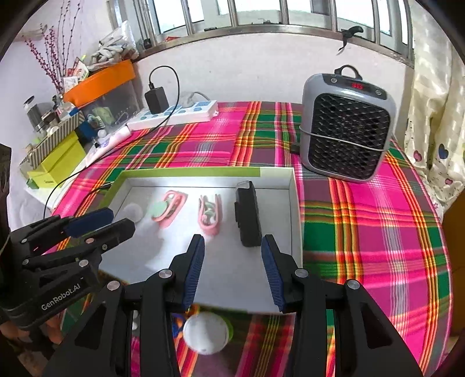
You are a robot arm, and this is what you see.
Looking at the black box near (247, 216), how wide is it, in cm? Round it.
2
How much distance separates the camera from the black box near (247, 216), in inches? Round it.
6
